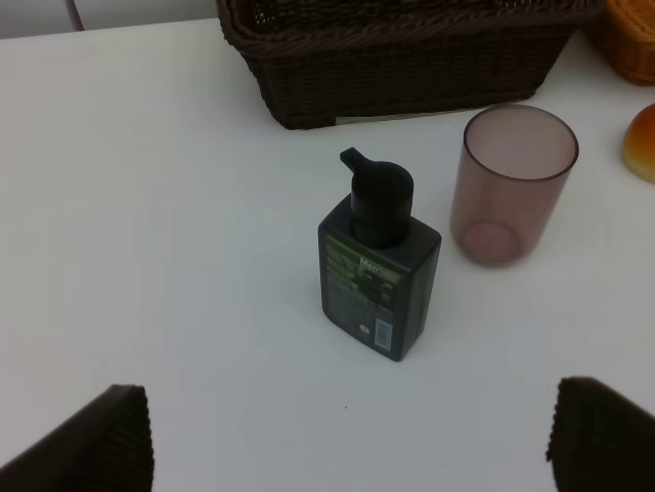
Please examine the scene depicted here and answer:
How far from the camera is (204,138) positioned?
0.54 m

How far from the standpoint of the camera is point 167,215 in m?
0.48

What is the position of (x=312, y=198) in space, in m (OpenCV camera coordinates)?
(-0.016, -0.040, 0.493)

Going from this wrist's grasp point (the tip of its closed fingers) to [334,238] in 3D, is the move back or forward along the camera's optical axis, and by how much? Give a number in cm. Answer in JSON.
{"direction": "forward", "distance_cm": 21.2}

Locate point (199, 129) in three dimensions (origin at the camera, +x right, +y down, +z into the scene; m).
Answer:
(-0.117, -0.104, 0.544)

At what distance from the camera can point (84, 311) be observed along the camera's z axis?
0.43m

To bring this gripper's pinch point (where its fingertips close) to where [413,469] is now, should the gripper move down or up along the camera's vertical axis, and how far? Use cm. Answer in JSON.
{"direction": "down", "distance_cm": 9.7}

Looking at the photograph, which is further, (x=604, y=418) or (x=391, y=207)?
(x=391, y=207)

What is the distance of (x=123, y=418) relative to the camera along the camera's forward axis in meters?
0.10

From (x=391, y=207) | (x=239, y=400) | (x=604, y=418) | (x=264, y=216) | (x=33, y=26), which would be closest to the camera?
(x=604, y=418)

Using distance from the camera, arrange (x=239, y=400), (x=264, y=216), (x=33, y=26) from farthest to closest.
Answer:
1. (x=33, y=26)
2. (x=264, y=216)
3. (x=239, y=400)

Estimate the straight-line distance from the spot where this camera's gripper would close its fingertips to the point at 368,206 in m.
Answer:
0.19

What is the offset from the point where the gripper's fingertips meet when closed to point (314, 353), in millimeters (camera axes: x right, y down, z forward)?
(-15, 38, 284)

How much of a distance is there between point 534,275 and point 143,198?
0.995 feet

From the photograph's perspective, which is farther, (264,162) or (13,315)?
(264,162)

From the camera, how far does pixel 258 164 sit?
0.52 metres

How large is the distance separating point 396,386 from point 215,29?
0.43 meters

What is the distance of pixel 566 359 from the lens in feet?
1.31

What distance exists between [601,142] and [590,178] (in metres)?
0.04

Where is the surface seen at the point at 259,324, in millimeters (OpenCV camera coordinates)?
(-50, 51, 421)

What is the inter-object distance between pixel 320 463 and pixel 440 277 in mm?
155

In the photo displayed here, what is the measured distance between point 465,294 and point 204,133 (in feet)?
0.87

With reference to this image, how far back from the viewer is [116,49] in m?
0.62

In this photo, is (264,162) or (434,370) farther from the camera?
(264,162)

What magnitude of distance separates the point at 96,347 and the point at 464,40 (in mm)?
342

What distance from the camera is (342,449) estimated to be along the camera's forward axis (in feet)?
1.21

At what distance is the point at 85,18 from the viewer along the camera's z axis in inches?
25.97
